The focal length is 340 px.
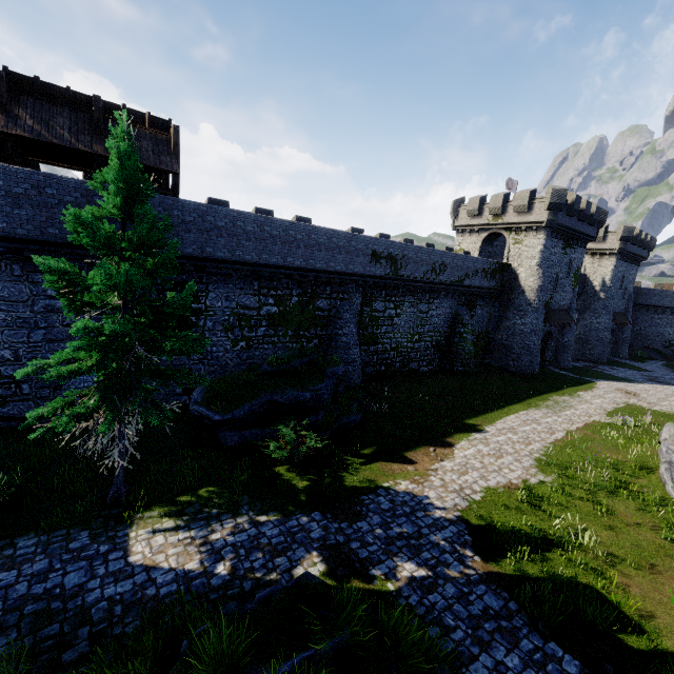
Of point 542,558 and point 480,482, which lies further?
point 480,482

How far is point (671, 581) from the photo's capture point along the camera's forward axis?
9102 mm

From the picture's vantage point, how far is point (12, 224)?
12734 millimetres

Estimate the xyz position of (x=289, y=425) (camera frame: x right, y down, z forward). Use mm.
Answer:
(-2000, 3713, 14062)

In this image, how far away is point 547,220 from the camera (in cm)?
3038

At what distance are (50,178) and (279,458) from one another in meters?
13.9

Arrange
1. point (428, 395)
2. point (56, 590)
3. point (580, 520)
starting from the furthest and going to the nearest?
point (428, 395)
point (580, 520)
point (56, 590)

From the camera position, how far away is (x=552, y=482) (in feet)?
45.3

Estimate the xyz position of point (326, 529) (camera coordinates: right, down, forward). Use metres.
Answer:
(-0.30, 5.71, 10.01)

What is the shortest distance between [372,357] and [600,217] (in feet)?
99.5

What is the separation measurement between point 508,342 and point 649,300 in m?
37.6

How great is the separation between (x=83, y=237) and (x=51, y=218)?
7247 millimetres

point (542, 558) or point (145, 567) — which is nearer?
point (145, 567)

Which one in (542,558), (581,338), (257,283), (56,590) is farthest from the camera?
(581,338)

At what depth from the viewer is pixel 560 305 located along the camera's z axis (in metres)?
36.0

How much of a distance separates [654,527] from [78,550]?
56.7ft

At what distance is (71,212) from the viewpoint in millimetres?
7918

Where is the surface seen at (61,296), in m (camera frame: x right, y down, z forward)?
(-7.43, -1.09, 9.09)

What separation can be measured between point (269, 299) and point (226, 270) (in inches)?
120

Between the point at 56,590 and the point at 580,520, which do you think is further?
the point at 580,520

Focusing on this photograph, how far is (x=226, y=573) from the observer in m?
8.34

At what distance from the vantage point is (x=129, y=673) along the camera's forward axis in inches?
246

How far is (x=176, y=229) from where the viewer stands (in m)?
15.9
